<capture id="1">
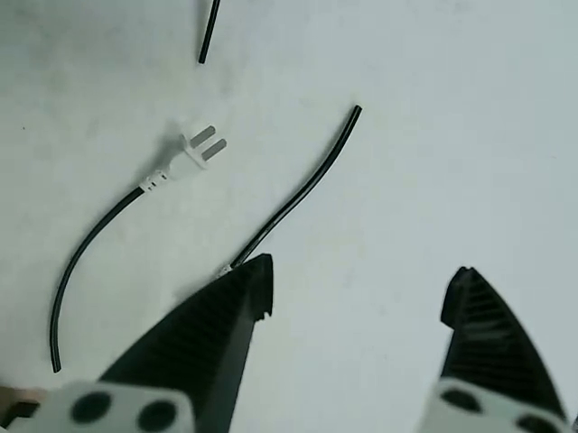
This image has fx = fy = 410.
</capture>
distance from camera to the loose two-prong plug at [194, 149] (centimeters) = 23.1
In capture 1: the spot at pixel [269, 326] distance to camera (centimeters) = 28.0
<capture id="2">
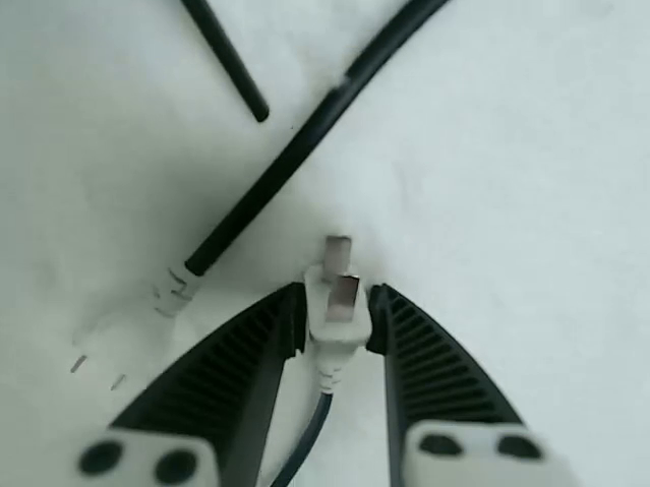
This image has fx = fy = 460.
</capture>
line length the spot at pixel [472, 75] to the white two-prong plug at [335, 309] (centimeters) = 6.1
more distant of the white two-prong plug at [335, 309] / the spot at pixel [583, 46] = white two-prong plug at [335, 309]
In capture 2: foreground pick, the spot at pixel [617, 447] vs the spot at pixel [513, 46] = spot at pixel [513, 46]
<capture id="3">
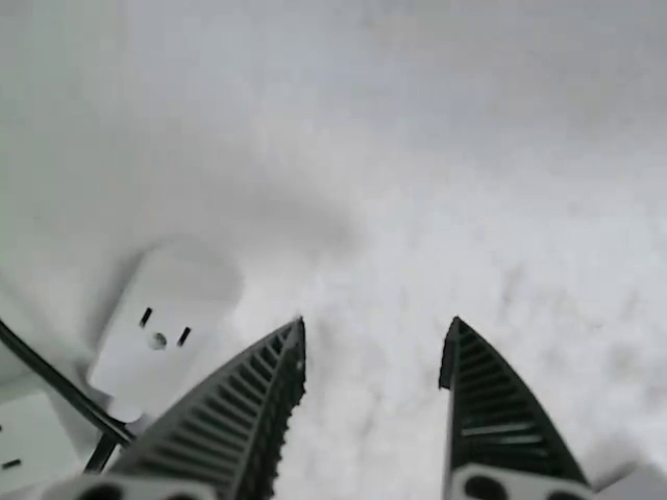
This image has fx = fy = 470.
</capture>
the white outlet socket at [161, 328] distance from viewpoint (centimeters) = 13.5
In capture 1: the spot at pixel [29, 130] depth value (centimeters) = 22.1
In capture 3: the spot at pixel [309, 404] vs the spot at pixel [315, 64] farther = spot at pixel [309, 404]
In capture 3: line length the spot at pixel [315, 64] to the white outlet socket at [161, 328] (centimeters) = 8.5
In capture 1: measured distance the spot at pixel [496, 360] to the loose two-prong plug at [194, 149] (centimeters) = 18.5
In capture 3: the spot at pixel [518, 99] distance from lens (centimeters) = 13.1
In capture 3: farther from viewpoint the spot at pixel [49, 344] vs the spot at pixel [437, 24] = spot at pixel [49, 344]
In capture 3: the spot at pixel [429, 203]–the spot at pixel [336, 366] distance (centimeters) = 6.1
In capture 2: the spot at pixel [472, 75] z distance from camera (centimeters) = 9.5
